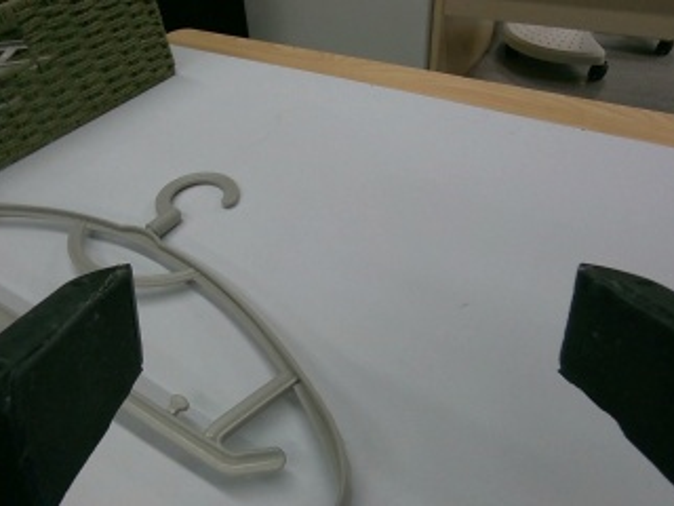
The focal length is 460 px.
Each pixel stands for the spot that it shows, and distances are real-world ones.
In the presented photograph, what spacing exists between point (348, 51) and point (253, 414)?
1581 millimetres

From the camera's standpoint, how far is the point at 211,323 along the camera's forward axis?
0.268m

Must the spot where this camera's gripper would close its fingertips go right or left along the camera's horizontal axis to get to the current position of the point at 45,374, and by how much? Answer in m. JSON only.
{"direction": "left", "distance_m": 0.042}

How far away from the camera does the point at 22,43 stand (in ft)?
1.268

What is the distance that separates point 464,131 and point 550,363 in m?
0.226

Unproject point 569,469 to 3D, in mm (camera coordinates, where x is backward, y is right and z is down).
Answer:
(-203, 100, 93)

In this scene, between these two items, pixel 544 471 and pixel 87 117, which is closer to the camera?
pixel 544 471

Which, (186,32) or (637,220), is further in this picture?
(186,32)

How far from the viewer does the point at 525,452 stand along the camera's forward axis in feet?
0.686

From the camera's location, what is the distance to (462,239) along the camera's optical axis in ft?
1.010

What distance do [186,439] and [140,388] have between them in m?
0.049

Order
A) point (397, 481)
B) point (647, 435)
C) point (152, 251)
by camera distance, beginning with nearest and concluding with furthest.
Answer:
point (647, 435) → point (397, 481) → point (152, 251)

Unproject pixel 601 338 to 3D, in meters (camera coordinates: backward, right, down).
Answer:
(-0.089, 0.050, 0.016)

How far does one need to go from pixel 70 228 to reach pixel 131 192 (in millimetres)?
56

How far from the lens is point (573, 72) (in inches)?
68.42

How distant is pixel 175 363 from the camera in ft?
0.819

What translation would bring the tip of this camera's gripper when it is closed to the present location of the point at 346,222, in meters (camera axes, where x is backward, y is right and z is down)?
(-0.213, 0.004, -0.028)

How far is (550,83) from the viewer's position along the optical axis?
1694 mm

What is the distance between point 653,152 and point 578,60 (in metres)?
1.545

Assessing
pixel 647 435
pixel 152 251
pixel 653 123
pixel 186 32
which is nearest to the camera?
pixel 647 435

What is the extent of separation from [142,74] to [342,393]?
0.431 meters

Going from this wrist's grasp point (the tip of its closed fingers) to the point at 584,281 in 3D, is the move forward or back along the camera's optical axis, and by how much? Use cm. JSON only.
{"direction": "back", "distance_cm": 2.1}

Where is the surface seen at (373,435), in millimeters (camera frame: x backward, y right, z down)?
(-217, 17, 86)

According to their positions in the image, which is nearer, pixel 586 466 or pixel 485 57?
pixel 586 466

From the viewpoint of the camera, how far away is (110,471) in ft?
0.684

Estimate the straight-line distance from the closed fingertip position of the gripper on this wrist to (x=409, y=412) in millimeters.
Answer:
137

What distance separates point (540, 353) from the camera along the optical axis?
0.244m
